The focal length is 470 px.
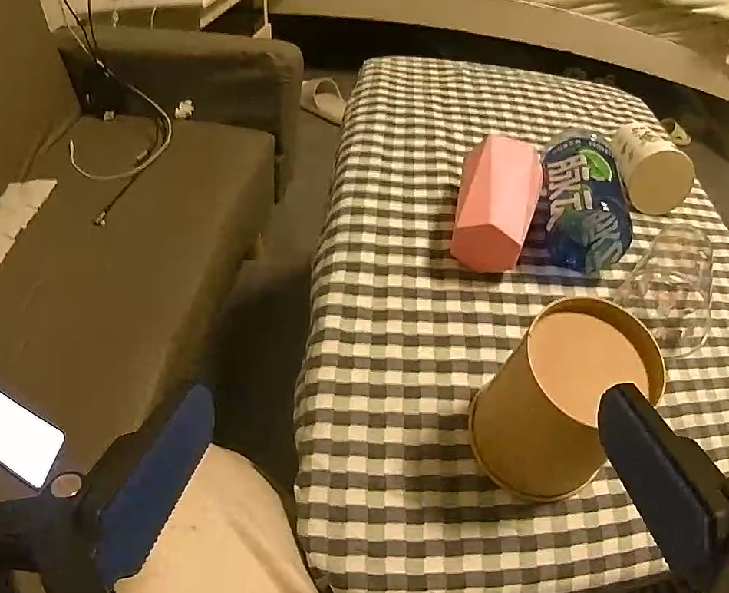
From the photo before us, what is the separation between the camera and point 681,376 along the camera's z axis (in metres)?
0.284

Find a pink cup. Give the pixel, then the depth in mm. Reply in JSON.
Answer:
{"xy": [496, 213], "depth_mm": 305}

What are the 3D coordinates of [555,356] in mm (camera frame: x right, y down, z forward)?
(88, 29, 207)

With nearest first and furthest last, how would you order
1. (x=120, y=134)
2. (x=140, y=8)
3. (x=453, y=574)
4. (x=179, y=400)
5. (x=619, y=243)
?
1. (x=179, y=400)
2. (x=453, y=574)
3. (x=619, y=243)
4. (x=120, y=134)
5. (x=140, y=8)

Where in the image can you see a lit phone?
(11,432)

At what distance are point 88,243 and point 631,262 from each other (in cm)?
69.0

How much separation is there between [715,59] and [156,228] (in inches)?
67.11

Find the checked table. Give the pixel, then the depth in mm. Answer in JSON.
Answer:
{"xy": [422, 340], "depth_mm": 303}

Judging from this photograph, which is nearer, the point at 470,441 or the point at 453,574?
the point at 453,574

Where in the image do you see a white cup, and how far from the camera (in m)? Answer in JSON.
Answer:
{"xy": [652, 179], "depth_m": 0.364}

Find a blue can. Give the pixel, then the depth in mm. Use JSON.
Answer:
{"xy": [585, 213], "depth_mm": 298}

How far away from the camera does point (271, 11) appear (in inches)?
52.55

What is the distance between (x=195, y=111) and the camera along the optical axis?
81.9 centimetres

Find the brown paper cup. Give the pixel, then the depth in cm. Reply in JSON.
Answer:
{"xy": [556, 402], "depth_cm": 19.0}

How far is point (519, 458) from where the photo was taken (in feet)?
0.712

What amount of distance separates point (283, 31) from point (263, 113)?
42.41 inches

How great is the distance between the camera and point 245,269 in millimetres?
993

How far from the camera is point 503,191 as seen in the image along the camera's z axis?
31.7 centimetres

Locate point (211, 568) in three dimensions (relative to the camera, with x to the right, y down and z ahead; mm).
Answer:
(-73, 127, 185)

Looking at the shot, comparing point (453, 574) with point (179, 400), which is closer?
point (179, 400)

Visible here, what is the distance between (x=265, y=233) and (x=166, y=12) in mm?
572

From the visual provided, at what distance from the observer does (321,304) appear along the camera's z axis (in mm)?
319

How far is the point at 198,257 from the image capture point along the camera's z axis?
0.617m
